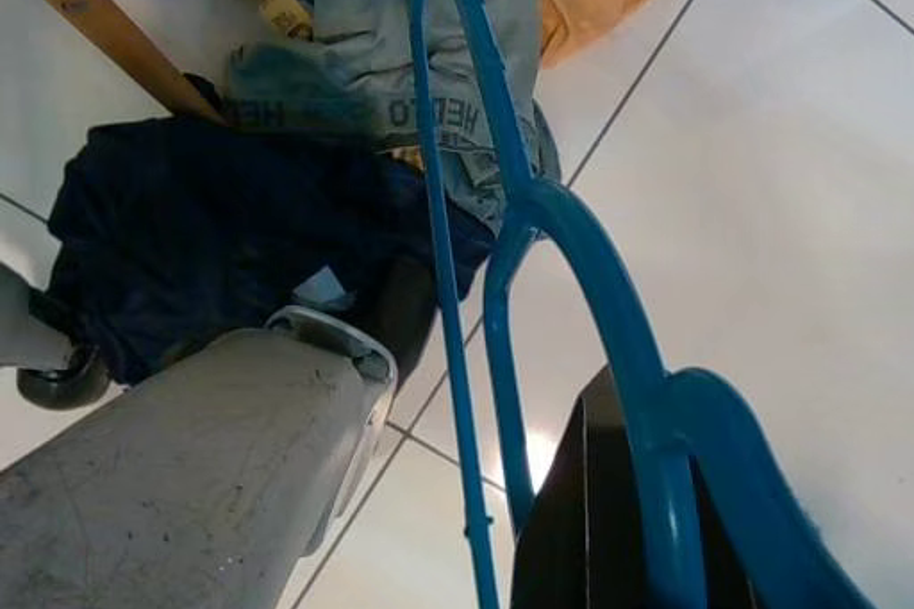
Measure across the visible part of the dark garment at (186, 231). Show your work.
True size: about 27.1 cm
Endpoints: (52, 276), (394, 162)
Apparent size = sqrt((394 - 52)^2 + (276 - 162)^2) = 360 px
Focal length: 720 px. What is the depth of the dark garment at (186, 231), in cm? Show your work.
Depth = focal length * true size / apparent size = 720 * 27.1 / 360 = 54.2 cm
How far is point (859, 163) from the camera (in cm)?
69.3
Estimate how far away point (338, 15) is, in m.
0.547
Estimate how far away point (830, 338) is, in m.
0.710
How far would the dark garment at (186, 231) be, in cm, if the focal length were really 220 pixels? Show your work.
Depth = focal length * true size / apparent size = 220 * 27.1 / 360 = 16.6 cm
